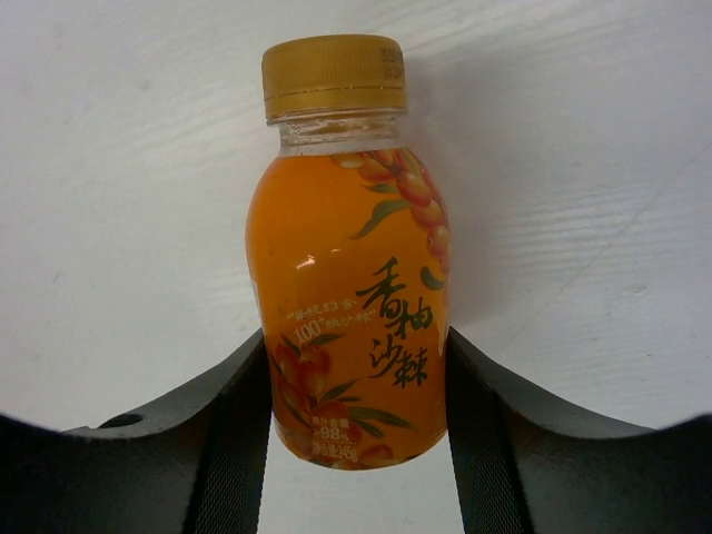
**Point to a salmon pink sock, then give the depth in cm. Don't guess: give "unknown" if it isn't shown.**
unknown

